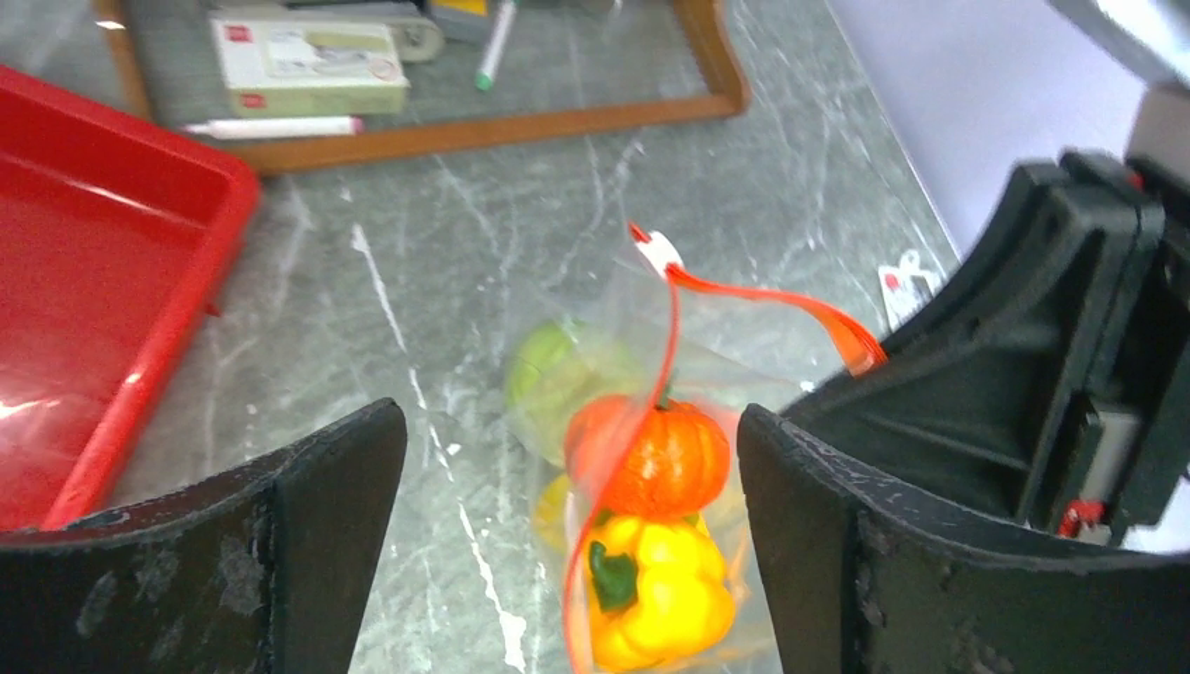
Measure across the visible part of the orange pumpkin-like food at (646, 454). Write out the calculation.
True span ≈ 5.0 cm
Opposite edges: (644, 517), (648, 410)
Apparent span = √((648 - 644)² + (517 - 410)²) = 107 px
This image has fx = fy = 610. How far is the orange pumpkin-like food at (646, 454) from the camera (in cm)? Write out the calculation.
Depth = focal length × true span / apparent span = 610 × 5.0 / 107 = 28.5 cm
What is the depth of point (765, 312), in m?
0.547
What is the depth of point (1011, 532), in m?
0.073
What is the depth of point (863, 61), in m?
0.754
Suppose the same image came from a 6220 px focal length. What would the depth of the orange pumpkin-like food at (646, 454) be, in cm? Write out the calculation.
Depth = focal length × true span / apparent span = 6220 × 5.0 / 107 = 290.7 cm
